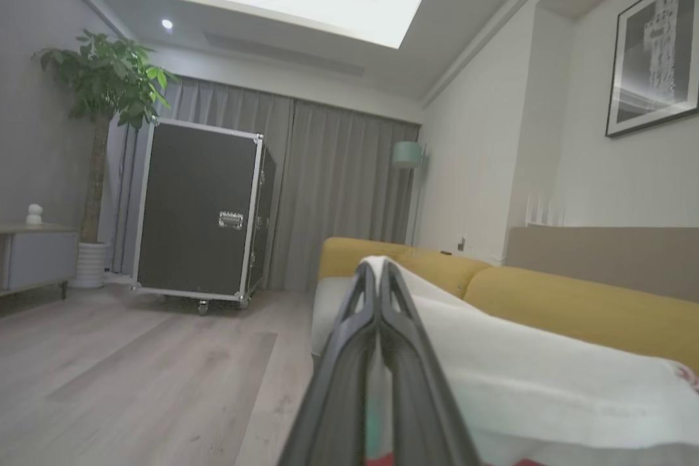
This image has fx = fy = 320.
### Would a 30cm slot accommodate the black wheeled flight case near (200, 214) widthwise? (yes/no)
no

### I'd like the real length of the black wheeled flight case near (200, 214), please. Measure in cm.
116cm

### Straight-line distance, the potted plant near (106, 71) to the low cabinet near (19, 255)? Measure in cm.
138cm

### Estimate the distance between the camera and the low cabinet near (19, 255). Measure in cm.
162cm

